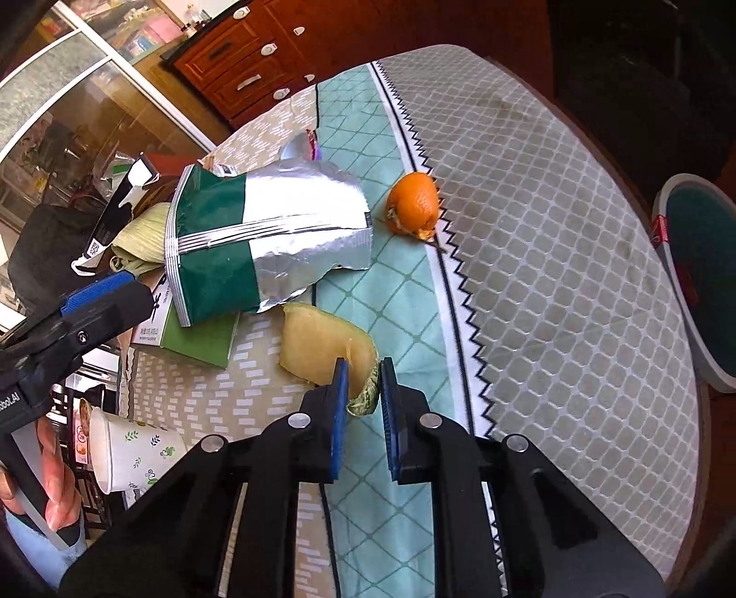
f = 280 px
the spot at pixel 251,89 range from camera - 36.5 in
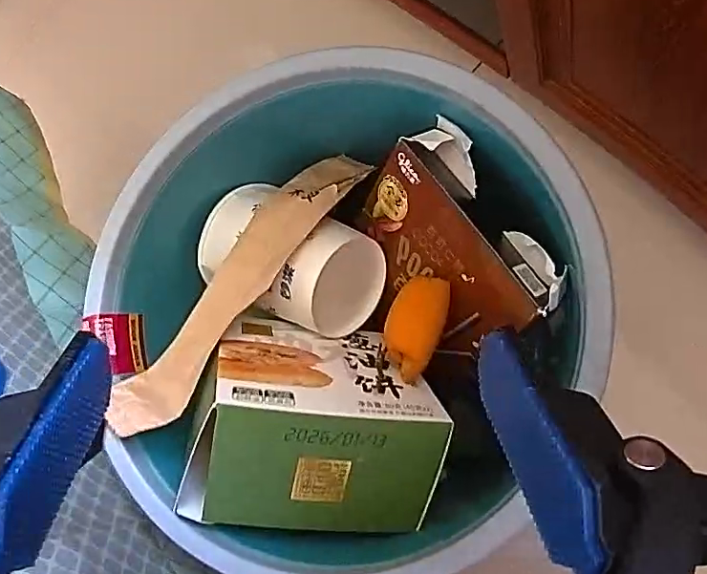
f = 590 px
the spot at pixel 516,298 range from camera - 9.4 in
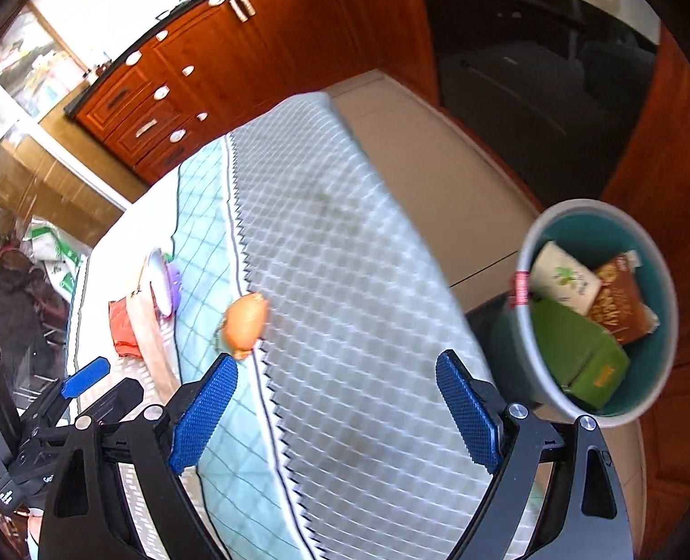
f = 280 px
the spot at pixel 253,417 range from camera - 6.8 in
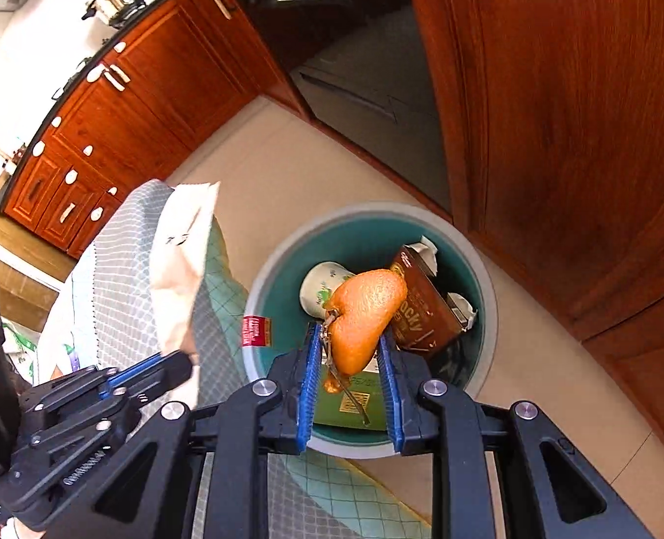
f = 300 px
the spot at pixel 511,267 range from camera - 19.8 in
